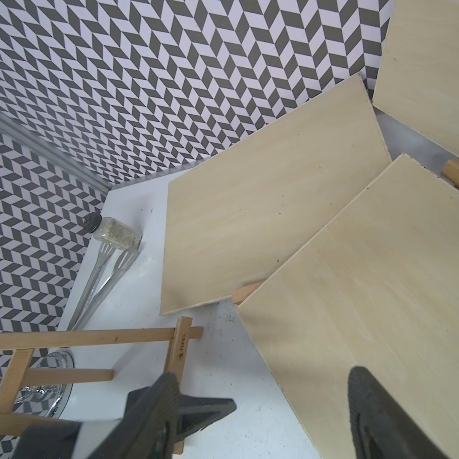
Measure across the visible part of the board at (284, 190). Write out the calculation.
Actual span ≈ 40.3 cm
Edges: (163, 262), (380, 134)
Span in the image = sqrt((380 - 163)^2 + (262 - 134)^2) = 252 px
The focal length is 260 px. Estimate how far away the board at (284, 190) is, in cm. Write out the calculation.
Distance from the camera = focal length * actual span / span in the image = 260 * 40.3 / 252 = 41.6 cm
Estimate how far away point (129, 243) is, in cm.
62.4
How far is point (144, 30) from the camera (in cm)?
41.9
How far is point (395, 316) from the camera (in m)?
0.25
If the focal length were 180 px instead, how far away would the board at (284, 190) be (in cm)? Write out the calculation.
Distance from the camera = focal length * actual span / span in the image = 180 * 40.3 / 252 = 28.8 cm
